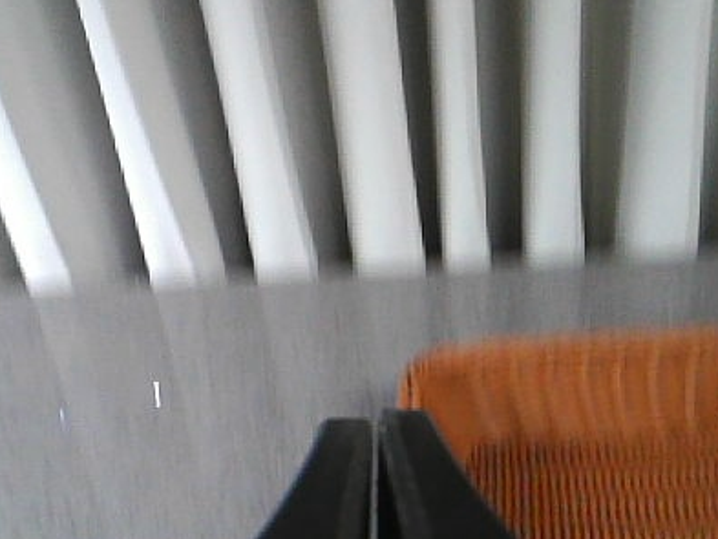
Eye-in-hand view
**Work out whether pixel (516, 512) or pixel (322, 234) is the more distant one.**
pixel (322, 234)

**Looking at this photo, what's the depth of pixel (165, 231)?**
about 777 millimetres

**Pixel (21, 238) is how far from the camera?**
about 791 millimetres

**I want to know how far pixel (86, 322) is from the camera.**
about 767 millimetres

